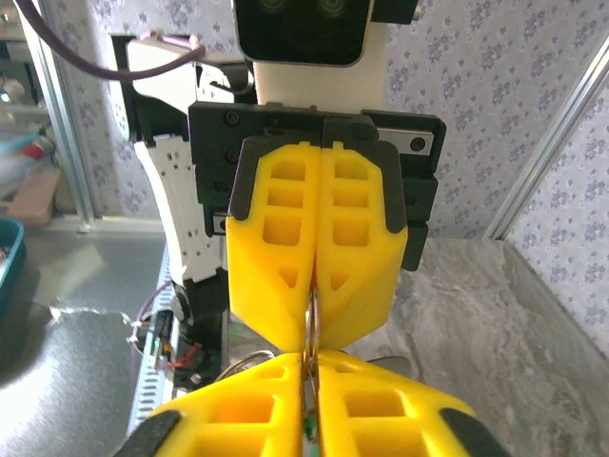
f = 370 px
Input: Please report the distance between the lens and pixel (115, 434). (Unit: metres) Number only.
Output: 0.49
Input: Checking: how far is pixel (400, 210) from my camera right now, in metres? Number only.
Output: 0.11
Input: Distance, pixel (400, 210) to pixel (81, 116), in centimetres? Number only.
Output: 75
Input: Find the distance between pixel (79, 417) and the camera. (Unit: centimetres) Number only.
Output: 50
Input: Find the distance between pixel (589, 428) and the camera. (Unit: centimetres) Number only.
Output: 60
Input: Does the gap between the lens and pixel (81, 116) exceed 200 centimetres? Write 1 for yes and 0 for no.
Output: 0
